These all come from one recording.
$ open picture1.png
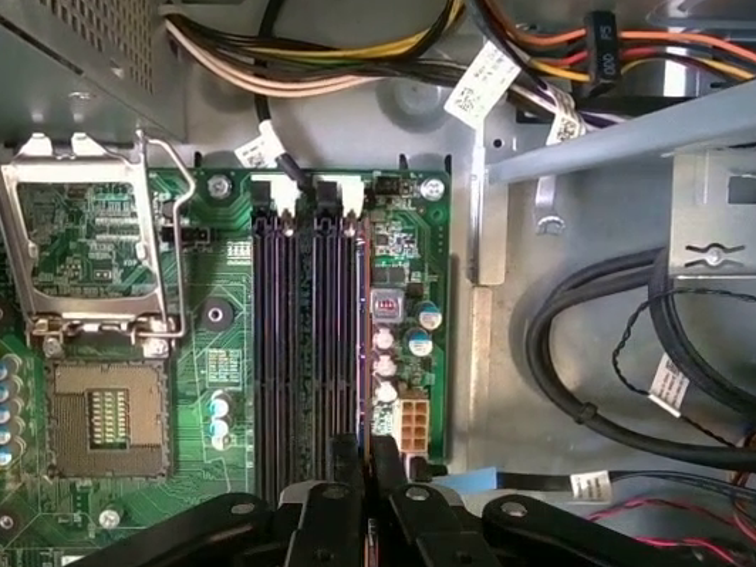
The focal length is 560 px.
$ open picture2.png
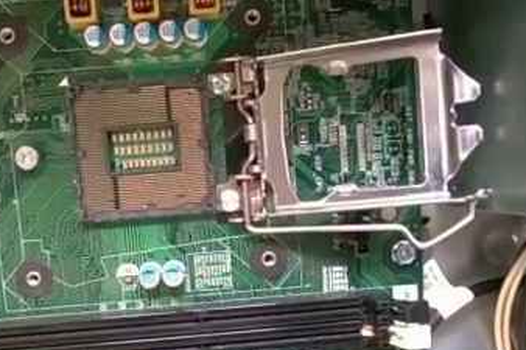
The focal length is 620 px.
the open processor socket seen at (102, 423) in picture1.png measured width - 40 millimeters
